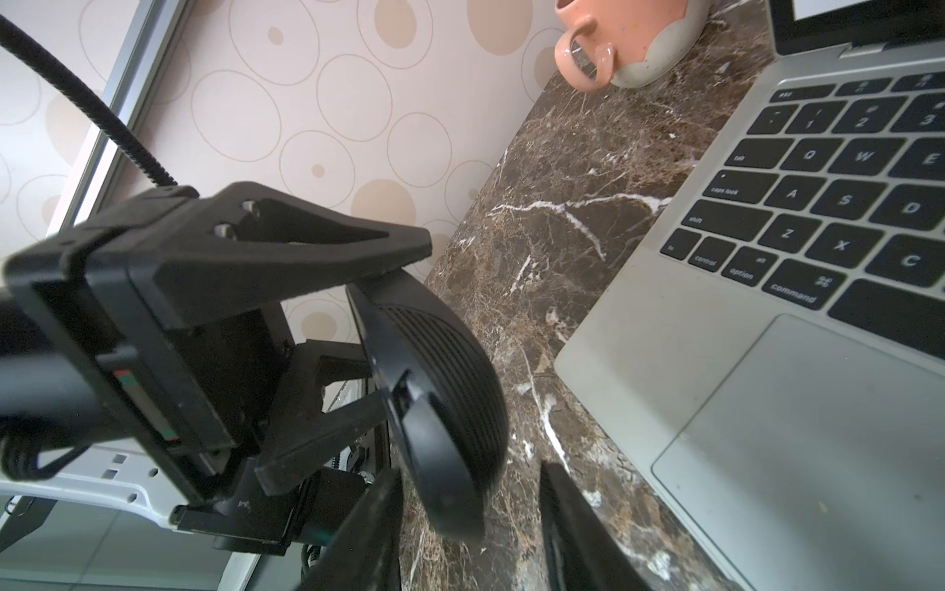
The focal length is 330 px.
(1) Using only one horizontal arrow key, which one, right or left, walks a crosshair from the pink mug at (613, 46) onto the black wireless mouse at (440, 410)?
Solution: left
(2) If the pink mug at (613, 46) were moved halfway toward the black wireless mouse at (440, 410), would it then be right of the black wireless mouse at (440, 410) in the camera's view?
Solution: yes
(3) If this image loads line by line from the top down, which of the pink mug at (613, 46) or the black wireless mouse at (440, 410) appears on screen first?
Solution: the pink mug
